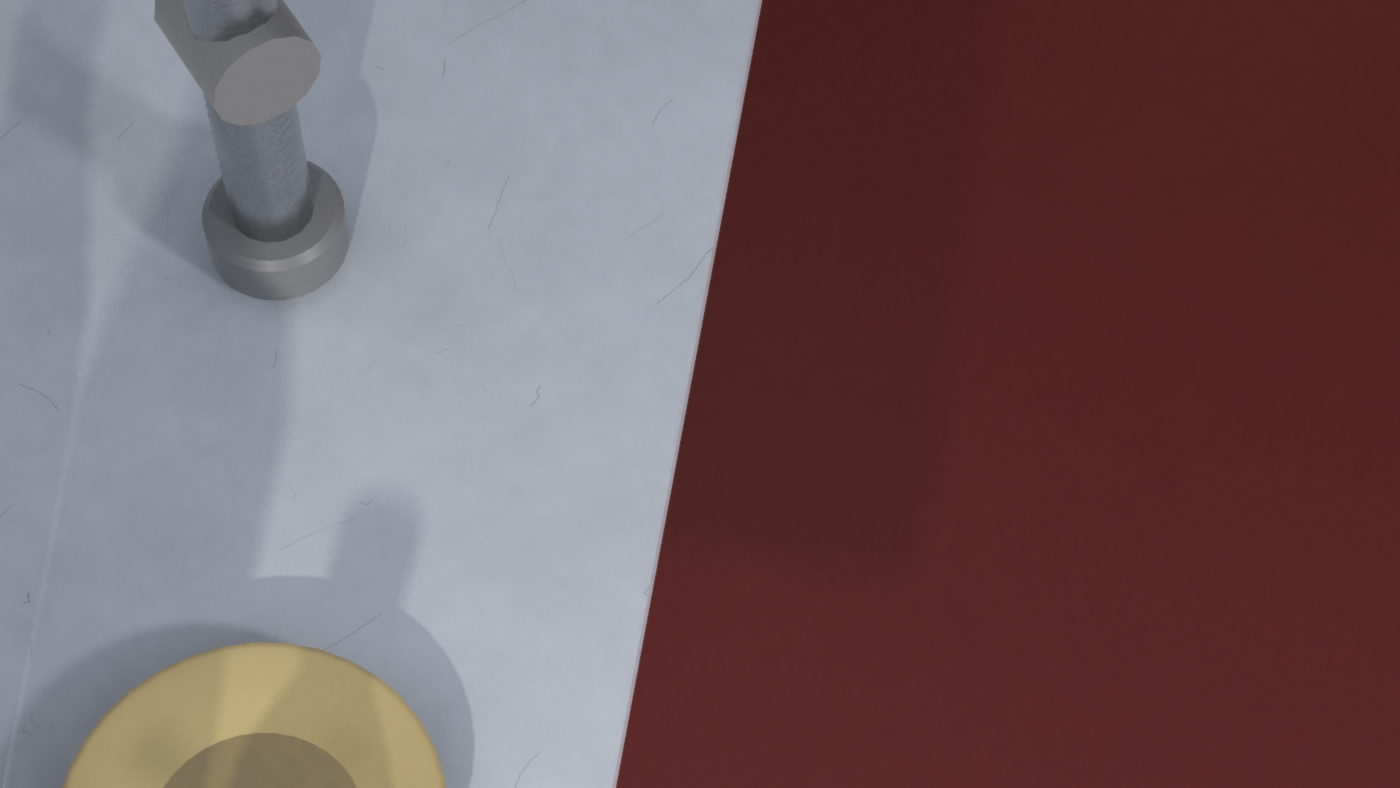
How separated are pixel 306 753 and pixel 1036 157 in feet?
4.460

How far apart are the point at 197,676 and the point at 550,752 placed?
169mm

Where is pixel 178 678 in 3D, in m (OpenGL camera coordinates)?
(-0.243, -0.133, -1.156)

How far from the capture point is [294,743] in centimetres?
115.7

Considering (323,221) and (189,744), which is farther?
(323,221)

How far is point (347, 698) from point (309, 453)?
0.468ft

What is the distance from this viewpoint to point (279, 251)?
49.55 inches

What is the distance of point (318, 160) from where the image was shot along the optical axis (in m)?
1.331

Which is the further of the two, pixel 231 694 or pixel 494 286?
pixel 494 286

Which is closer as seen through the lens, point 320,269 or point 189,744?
point 189,744

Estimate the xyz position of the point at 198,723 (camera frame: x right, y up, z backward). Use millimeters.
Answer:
(-234, -154, -1156)

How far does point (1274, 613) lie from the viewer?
212.0 cm

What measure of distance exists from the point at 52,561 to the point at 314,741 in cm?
16.4

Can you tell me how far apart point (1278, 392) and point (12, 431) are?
1.315m

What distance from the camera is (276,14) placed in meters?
1.131

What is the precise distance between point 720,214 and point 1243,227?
1.106 metres

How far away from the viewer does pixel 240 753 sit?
3.786ft

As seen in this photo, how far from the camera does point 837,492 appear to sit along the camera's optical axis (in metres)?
2.166

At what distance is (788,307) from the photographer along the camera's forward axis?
7.419 feet

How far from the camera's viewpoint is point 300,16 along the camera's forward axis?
138.0cm

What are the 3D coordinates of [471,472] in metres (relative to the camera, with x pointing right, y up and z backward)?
(-0.114, -0.039, -1.237)
